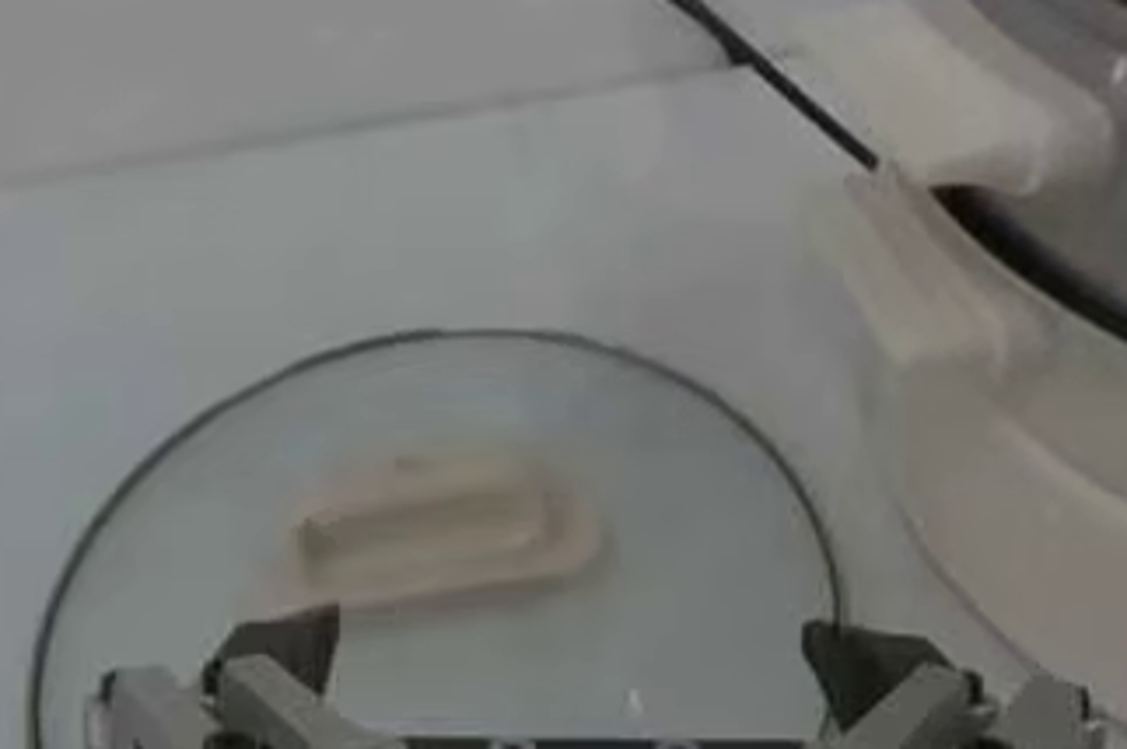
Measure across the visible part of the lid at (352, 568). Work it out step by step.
Real size ≈ 28.1 cm
Edges: (52, 608), (811, 507)
Size in the image = √((811 - 52)² + (608 - 507)²) = 766 px
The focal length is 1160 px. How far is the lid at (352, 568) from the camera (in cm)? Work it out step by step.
Depth = focal length · real size / size in the image = 1160 · 28.1 / 766 = 42.6 cm
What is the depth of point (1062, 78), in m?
0.270
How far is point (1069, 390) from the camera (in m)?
0.314
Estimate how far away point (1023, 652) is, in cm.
37.6
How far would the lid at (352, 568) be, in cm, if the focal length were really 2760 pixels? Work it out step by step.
Depth = focal length · real size / size in the image = 2760 · 28.1 / 766 = 101.2 cm
